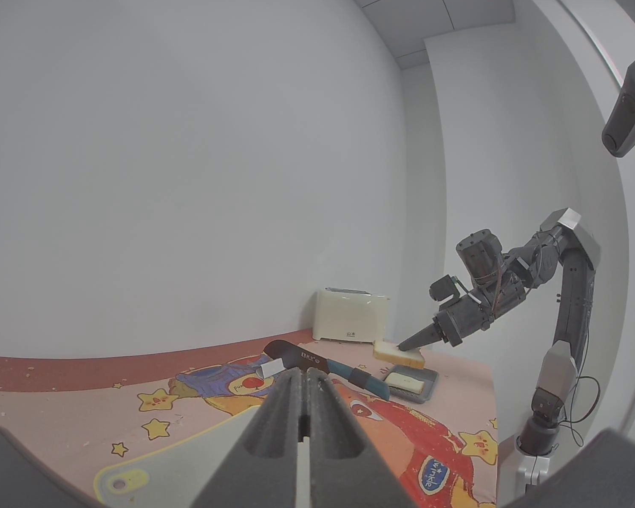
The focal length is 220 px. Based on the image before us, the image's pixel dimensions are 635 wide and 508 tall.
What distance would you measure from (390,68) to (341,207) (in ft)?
5.024

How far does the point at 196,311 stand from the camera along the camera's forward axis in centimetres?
46.0

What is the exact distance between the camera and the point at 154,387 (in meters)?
0.271

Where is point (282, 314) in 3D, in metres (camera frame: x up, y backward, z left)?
(-0.190, -0.676, 0.107)

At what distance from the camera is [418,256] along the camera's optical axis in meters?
1.486

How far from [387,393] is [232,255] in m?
0.455

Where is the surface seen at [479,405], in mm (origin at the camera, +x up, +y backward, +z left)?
(-290, -323, -322)

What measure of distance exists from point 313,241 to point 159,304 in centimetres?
51.8

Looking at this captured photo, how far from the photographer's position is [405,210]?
1.525 metres

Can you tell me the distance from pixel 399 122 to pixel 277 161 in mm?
1323

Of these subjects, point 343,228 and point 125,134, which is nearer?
point 125,134

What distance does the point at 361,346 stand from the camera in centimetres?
65.1

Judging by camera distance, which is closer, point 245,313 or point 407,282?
point 245,313

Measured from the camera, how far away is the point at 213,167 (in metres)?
0.478

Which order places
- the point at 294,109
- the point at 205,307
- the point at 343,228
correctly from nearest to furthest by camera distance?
the point at 205,307
the point at 294,109
the point at 343,228

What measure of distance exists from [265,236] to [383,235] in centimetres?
81.4

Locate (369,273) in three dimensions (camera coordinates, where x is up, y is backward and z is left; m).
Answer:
(-0.097, -1.127, -0.268)

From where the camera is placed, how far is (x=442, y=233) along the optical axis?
1375 mm

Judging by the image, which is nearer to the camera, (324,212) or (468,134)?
(324,212)

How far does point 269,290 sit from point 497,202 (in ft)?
4.304

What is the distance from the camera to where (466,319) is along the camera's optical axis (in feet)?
1.027

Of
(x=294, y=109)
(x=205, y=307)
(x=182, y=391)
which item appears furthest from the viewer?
(x=294, y=109)

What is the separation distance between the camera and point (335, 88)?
86.1 centimetres
